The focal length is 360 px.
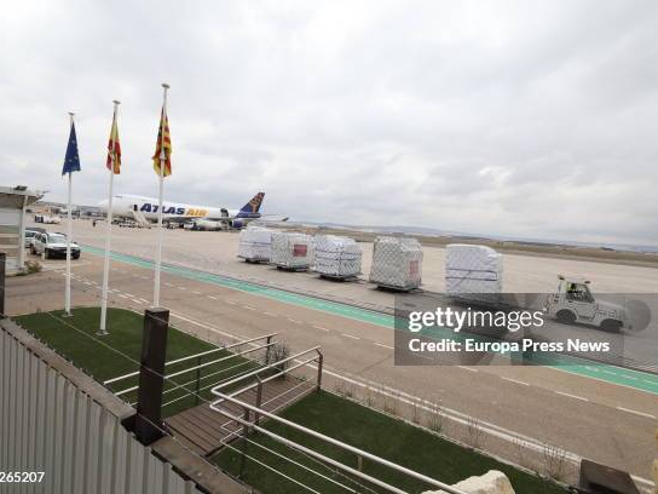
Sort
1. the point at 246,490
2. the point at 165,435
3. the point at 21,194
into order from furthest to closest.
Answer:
the point at 21,194 → the point at 165,435 → the point at 246,490

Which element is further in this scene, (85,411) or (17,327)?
(17,327)

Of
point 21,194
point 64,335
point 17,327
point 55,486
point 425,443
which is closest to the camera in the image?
point 55,486

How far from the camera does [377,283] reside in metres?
26.4

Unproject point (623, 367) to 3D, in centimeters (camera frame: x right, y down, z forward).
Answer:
(1195, 490, 1478)

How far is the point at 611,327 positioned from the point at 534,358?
8000 millimetres

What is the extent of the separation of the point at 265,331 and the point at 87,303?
30.9 feet

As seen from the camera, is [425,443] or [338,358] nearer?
[425,443]

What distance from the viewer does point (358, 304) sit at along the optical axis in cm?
2219

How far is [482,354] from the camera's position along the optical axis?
1507 centimetres

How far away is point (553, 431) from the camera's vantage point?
9373mm

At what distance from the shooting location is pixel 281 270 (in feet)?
112

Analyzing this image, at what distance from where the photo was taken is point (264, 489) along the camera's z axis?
252 inches

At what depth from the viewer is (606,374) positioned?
13857 mm

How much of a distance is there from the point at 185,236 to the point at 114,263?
4012 centimetres

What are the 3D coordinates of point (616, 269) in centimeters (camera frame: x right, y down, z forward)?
(4756, 378, 6031)

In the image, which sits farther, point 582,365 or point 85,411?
point 582,365

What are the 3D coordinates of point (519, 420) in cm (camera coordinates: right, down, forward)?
(512, 468, 978)

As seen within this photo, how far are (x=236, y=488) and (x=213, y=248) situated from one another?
49.2 meters

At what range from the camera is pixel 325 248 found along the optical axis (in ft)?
98.8

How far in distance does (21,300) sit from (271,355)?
14.1 meters

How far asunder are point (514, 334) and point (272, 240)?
23205mm

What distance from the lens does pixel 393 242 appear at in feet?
82.9
